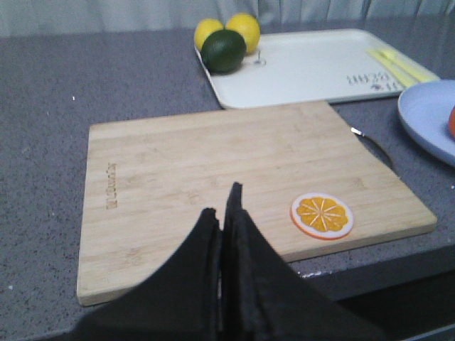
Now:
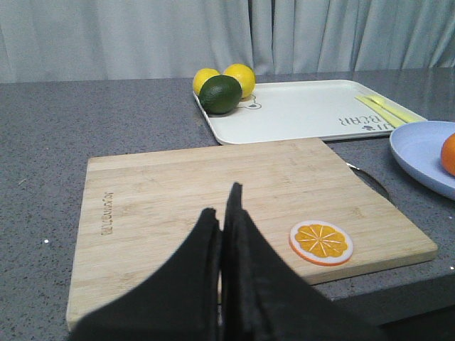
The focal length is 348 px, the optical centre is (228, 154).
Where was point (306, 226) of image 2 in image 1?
[308, 199]
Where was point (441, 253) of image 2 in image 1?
[440, 225]
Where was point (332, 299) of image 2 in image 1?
[331, 272]
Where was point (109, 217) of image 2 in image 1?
[114, 190]
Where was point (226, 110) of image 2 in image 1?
[229, 68]
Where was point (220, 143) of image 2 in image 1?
[223, 107]
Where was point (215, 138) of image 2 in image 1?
[217, 101]
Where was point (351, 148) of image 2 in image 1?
[358, 111]
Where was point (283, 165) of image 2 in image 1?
[286, 132]
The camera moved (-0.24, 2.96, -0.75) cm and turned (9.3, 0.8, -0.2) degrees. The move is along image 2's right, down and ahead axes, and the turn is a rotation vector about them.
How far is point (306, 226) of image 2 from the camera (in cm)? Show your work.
Same point in image 1: (308, 199)
Lens distortion: small
Corrected for the turn = (308, 199) rotated by (-9.3, -0.8, 0.2) degrees = (305, 258)
Shift in y = 258 − 226 = 32 px
Pixels from centre = 258 − 154 = 104 px
Depth = (focal length × move down − pixels from centre × move ahead) / shift = (348 × 2.96 − 104 × (-0.75)) / 32 = (1030.08 − (-78)) / 32 = 1108.08 / 32 = 34.6 cm
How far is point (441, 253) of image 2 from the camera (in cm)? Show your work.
Same point in image 1: (440, 225)
Lens distortion: small
Corrected for the turn = (440, 225) rotated by (-9.3, -0.8, 0.2) degrees = (443, 286)
Shift in y = 286 − 253 = 33 px
Pixels from centre = 286 − 154 = 132 px
Depth = (focal length × move down − pixels from centre × move ahead) / shift = (348 × 2.96 − 132 × (-0.75)) / 33 = (1030.08 − (-99)) / 33 = 1129.08 / 33 = 34.2 cm
